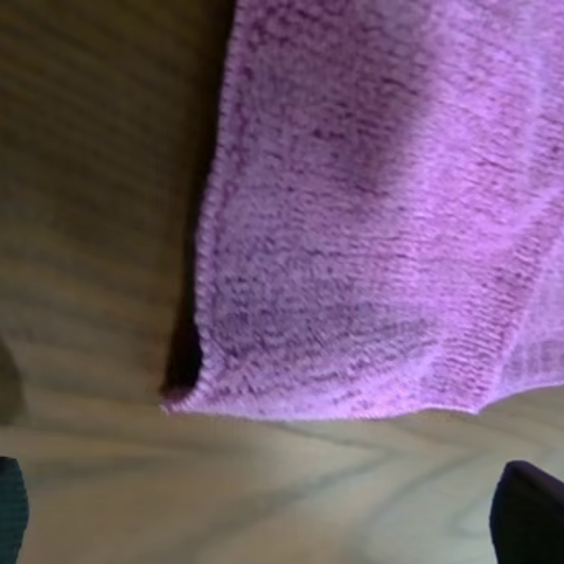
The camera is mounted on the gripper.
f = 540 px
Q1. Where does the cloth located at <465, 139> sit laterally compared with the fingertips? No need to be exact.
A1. Right: 61 mm.

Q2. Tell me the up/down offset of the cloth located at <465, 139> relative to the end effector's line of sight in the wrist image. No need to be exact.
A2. Up: 46 mm.

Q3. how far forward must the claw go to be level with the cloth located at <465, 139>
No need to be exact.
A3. About 86 mm.

